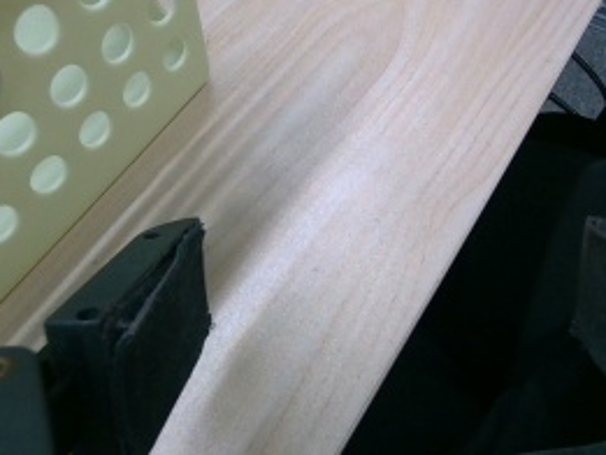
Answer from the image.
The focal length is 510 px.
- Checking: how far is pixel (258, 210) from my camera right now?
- 13.9 centimeters
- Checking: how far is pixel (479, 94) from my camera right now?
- 15.6 centimeters
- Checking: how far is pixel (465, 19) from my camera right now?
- 17.1 centimeters
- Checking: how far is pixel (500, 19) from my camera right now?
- 17.1 centimeters
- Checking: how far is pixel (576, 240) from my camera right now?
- 25.0 centimeters
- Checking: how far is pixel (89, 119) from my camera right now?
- 12.2 centimeters
